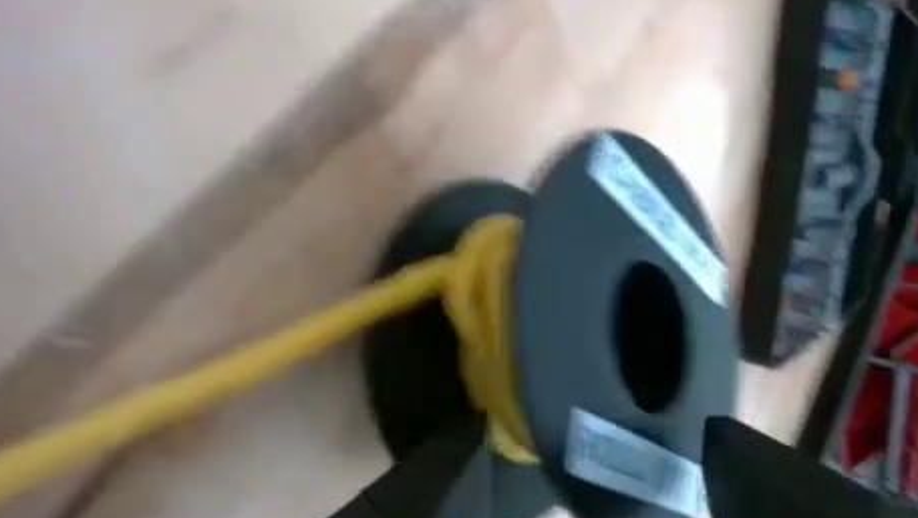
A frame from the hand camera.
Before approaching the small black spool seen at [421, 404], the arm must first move 32 mm to the left and 1 mm up.
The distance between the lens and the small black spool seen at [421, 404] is 118 mm.
